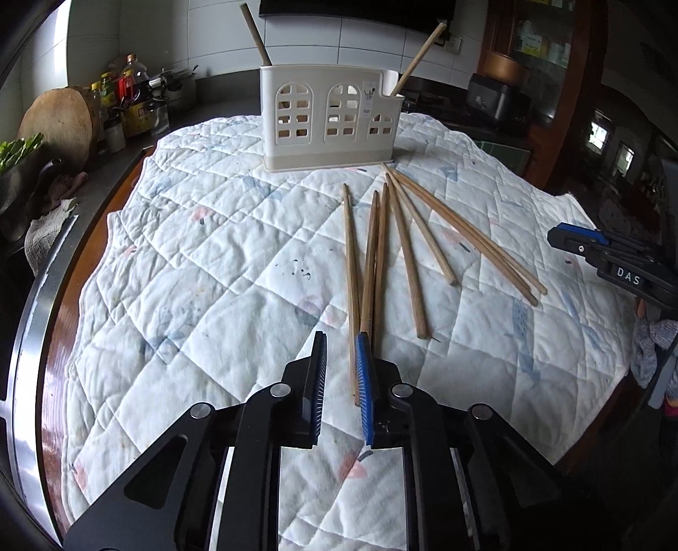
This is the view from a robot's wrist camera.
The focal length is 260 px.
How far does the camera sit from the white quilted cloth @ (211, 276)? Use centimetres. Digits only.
19.7

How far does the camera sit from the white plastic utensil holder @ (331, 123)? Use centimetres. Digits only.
29.1

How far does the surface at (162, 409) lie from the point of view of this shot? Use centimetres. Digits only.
12.0

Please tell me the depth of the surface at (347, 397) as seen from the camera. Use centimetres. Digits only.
14.4

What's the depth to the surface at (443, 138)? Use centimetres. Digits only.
52.2

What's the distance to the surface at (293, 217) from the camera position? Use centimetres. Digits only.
25.5

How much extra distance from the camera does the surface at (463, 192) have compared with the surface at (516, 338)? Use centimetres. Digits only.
16.0

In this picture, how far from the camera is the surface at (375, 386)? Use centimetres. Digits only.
8.2

